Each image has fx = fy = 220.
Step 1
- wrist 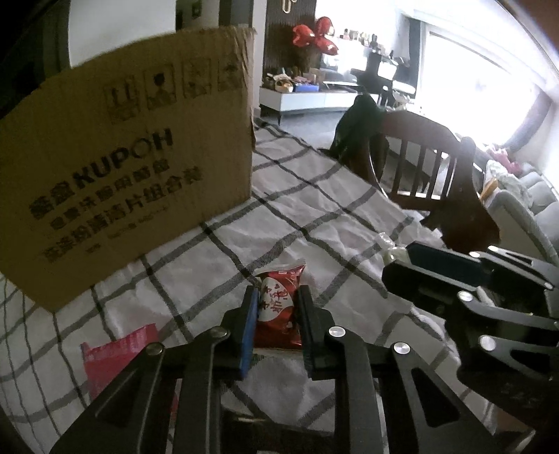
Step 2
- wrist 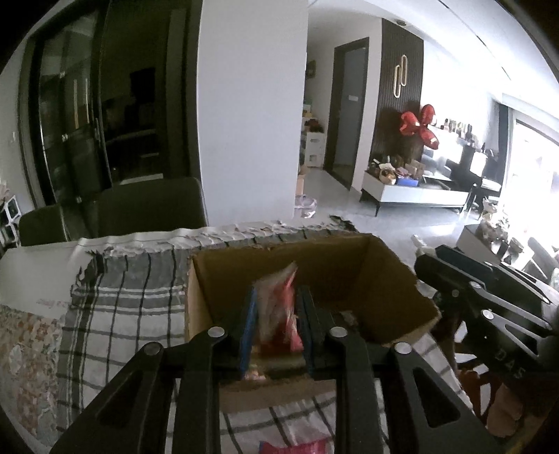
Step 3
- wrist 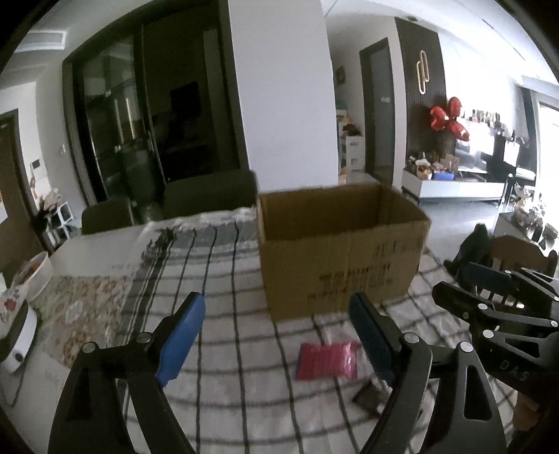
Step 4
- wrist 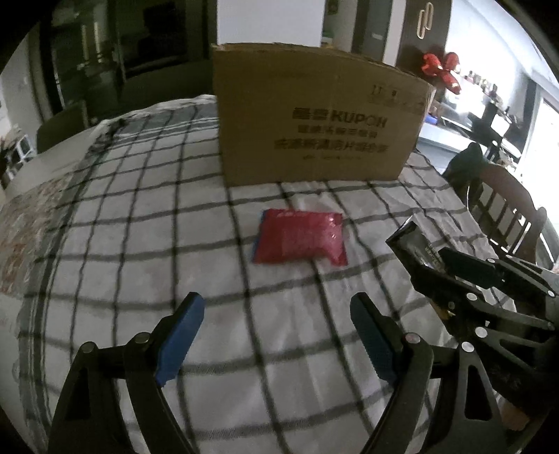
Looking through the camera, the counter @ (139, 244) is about eighteen centimetres away.
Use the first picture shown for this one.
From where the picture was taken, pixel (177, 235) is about seventeen centimetres away.
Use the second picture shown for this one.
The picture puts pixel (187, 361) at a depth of six centimetres.
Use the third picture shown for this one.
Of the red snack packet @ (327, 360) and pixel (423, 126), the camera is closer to the red snack packet @ (327, 360).
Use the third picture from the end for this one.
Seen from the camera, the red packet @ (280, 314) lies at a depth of eleven centimetres.
